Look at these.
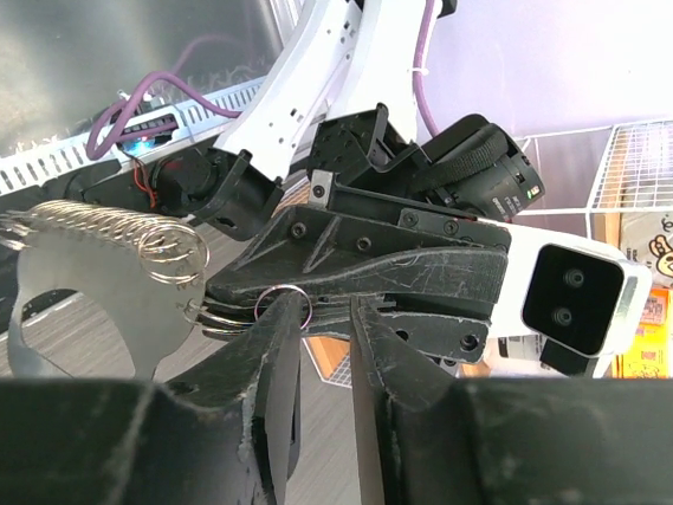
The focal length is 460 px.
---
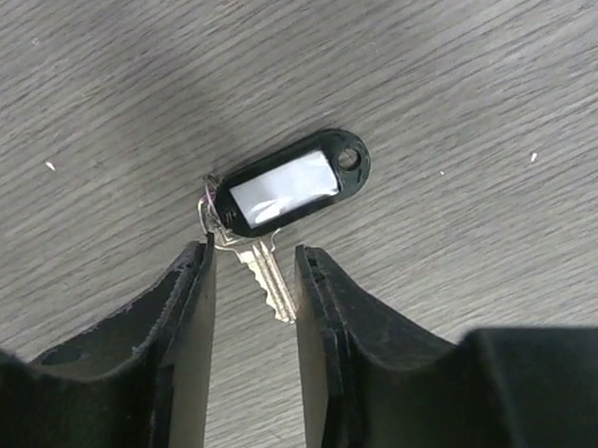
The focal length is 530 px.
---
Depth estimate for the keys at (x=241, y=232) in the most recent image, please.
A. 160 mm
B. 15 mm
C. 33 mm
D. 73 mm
A
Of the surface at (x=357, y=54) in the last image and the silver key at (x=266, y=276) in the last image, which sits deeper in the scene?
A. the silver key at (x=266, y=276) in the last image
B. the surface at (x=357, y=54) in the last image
A
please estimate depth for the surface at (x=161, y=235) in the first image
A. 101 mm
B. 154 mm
B
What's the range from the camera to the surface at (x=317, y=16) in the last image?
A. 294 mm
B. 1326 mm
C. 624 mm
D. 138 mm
D
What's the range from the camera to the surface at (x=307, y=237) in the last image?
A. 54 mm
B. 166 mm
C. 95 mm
B
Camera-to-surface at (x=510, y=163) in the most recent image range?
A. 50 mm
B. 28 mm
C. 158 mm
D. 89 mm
C
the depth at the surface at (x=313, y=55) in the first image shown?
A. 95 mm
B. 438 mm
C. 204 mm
B
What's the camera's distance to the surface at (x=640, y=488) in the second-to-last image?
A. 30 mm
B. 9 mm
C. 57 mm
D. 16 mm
A
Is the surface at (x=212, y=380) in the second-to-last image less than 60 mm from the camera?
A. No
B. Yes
A
